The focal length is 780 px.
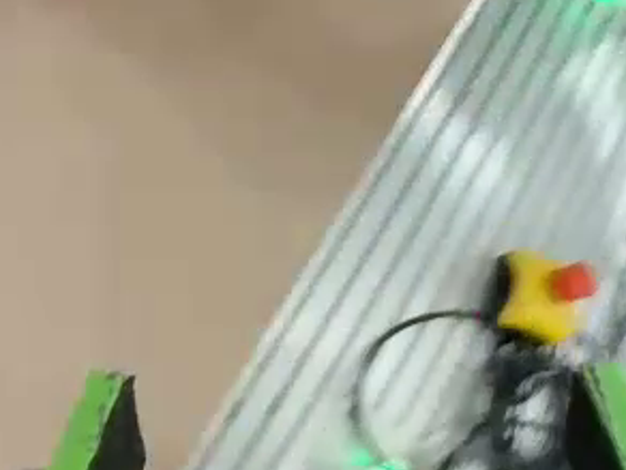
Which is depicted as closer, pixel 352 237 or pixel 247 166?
pixel 247 166

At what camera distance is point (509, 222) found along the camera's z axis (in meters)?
0.820

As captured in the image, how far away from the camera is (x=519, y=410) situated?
803mm

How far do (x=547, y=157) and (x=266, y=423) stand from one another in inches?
16.96

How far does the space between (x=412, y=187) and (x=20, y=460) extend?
0.462 m

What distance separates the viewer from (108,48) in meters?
0.521

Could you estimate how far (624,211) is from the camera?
89.6cm

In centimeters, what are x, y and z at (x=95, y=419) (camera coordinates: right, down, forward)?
(-3.8, 3.2, 12.9)

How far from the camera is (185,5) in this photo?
546 mm

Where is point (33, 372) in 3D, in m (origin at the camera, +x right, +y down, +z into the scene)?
(-0.184, 0.092, 0.485)

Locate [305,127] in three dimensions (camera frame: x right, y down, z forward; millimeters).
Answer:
(-6, -80, 577)

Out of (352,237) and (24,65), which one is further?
(352,237)

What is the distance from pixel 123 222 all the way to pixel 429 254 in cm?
35.8

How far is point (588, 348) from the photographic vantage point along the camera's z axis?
852 millimetres

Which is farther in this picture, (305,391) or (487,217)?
(487,217)

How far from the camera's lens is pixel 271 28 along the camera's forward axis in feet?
1.878

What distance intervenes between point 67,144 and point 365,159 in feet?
0.738

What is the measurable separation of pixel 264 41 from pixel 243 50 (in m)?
0.019

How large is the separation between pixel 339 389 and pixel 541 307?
0.695ft

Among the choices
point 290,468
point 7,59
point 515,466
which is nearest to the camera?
point 7,59

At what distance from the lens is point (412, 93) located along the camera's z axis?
0.618 m

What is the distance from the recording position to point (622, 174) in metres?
0.900

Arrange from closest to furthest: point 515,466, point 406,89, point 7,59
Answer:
1. point 7,59
2. point 406,89
3. point 515,466
